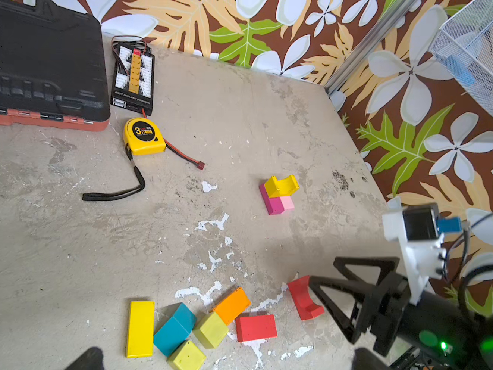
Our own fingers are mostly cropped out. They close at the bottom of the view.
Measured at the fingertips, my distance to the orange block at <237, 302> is 10.8 inches.
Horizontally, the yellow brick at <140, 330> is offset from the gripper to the left.
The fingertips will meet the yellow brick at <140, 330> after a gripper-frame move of 3.9 inches to the left, 5.9 inches down and 5.9 inches forward.
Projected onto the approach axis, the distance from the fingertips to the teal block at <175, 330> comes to 6.1 inches.
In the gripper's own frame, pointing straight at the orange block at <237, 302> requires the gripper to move down.
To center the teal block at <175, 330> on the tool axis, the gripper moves 2.4 inches to the left and 6.2 inches down.
